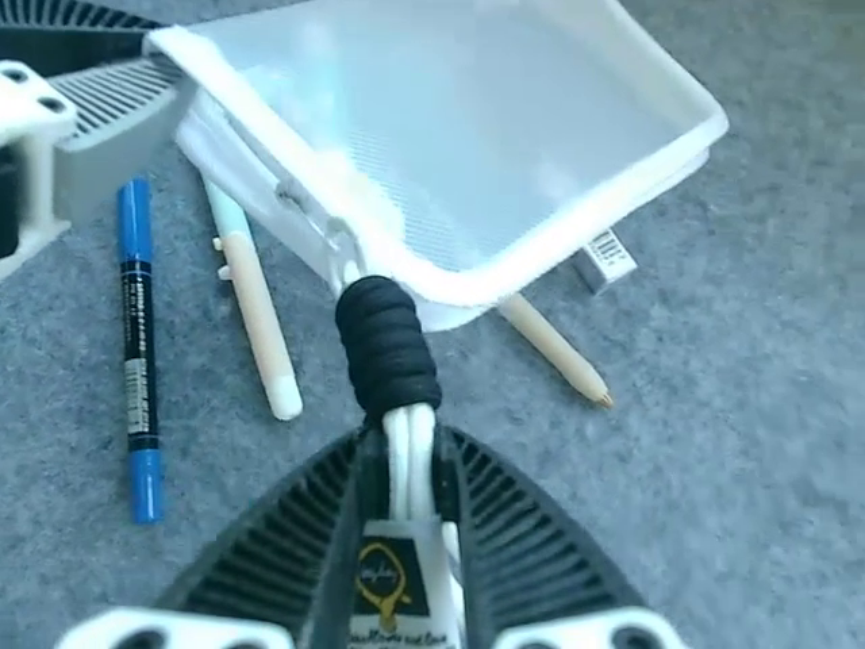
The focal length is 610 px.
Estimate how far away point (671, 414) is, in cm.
24.7
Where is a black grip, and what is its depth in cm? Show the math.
Location: (387, 350)
Endpoints: (367, 277), (401, 406)
Span in the image = √((401 − 367)² + (406 − 277)²) = 133 px
Actual span ≈ 3.0 cm
Depth = focal length × actual span / span in the image = 610 × 3.0 / 133 = 13.8 cm
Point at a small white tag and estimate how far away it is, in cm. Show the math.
Location: (600, 254)
Endpoints: (581, 276), (624, 247)
Span in the image = √((624 − 581)² + (276 − 247)²) = 52 px
Actual span ≈ 2.1 cm
Depth = focal length × actual span / span in the image = 610 × 2.1 / 52 = 24.6 cm
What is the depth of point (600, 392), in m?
0.24
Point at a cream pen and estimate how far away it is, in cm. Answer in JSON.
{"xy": [257, 313], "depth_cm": 23.8}
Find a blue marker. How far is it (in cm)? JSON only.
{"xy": [137, 353], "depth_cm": 22.8}
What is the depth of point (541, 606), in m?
0.08
